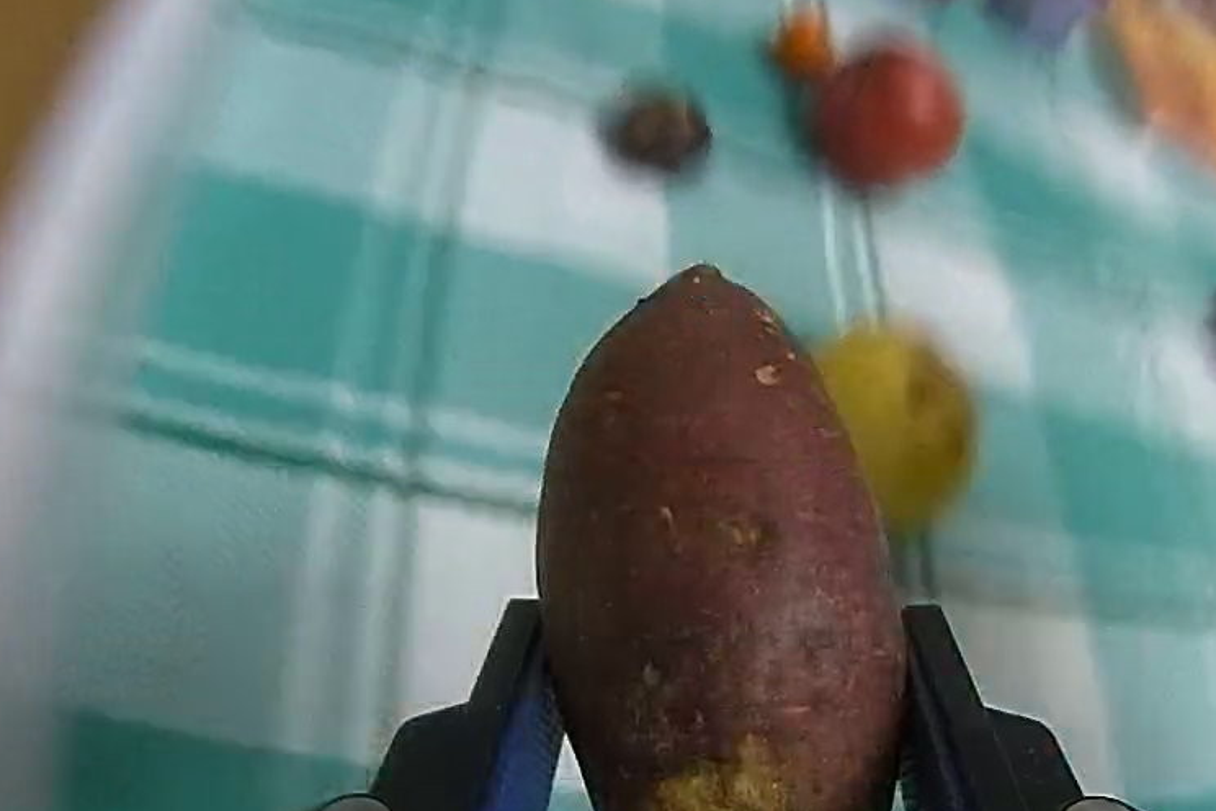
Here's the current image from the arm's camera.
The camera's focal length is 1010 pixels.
[INFO] the sweet potato near (x=718, y=599) to the big red fruit near (x=891, y=118) dist (centimetres): 34
[INFO] lens-to-big red fruit near (x=891, y=118) distance (centimetres): 40
[INFO] the big red fruit near (x=891, y=118)_width (centimetres): 7
[INFO] sensor-to-sweet potato near (x=718, y=599) distance (centimetres): 9
